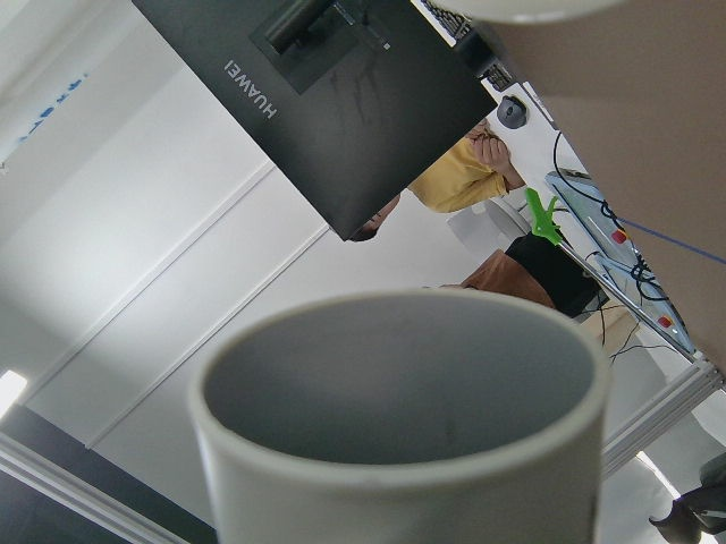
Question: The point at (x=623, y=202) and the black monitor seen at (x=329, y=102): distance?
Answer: 0.463 m

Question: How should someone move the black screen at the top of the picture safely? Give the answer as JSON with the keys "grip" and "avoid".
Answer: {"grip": "Hold it by its stand or the sides of its frame, with support from both sides", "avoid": "Pressing on the display panel or pulling on any attached cables"}

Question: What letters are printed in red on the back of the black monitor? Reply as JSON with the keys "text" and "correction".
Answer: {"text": "HUAWEI", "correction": "The letters are pale grey or white, not red."}

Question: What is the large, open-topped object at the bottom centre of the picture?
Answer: A white cup

